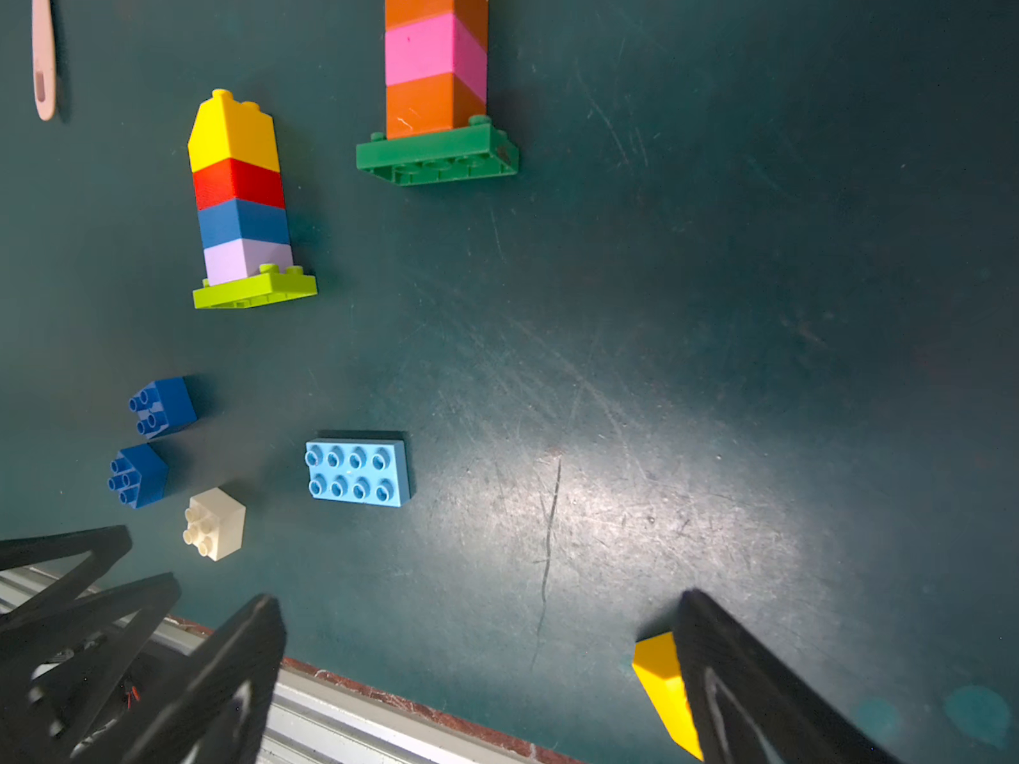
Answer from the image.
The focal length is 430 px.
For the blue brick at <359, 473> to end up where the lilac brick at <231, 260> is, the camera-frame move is 6.6 cm to the left, 10.8 cm up and 1.0 cm back.
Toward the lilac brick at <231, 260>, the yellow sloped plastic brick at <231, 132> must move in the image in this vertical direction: down.
